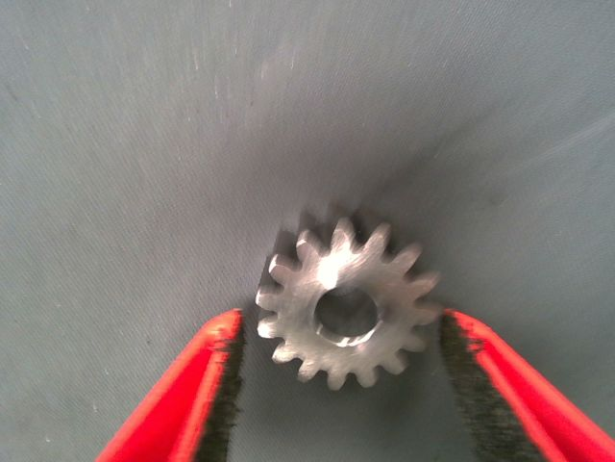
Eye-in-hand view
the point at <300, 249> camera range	8.3 centimeters
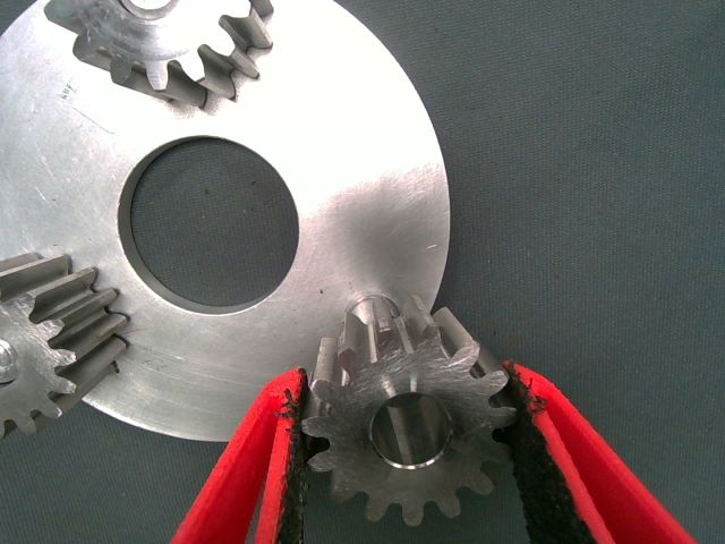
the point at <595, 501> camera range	6.9 centimeters
